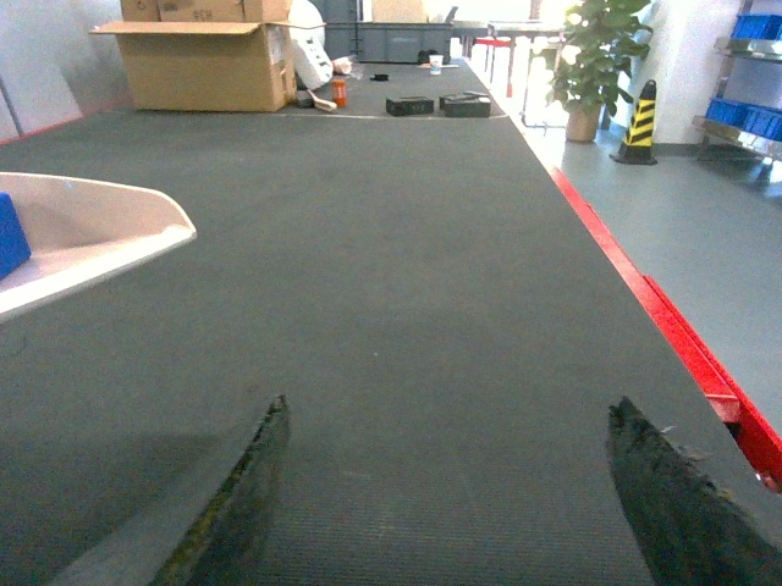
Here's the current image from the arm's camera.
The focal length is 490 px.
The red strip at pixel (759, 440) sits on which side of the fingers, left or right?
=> Right.
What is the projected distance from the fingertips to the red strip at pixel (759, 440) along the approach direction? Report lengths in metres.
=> 0.202 m.
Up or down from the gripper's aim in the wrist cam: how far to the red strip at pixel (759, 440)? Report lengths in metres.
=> Down by 0.217 m.
